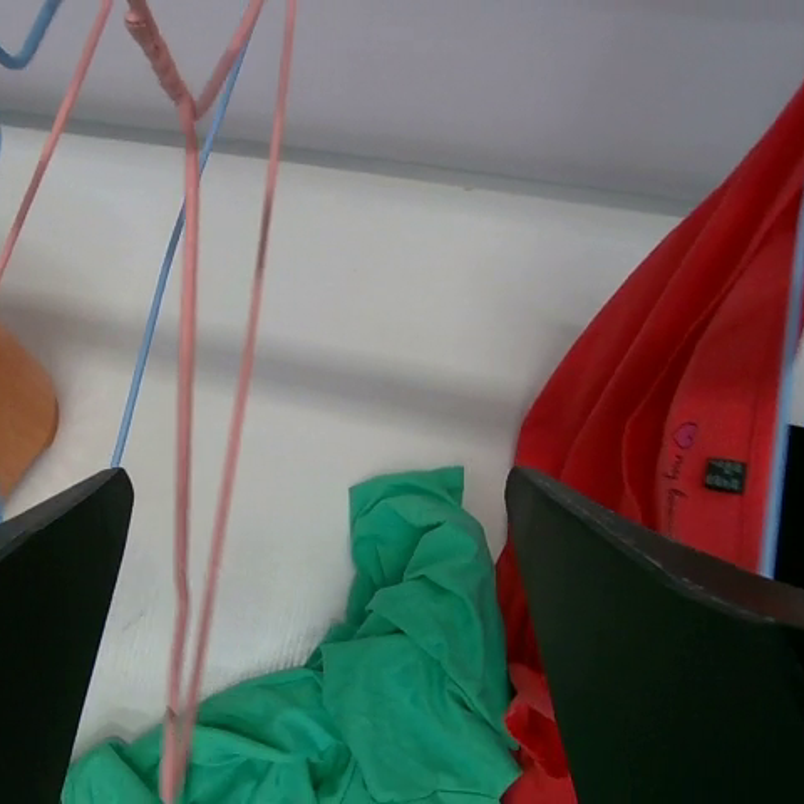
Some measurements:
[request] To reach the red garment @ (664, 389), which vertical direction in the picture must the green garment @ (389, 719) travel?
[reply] Up
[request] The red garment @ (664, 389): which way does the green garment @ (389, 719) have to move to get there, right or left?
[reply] Right
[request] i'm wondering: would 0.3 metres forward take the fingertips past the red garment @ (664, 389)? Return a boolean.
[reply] True
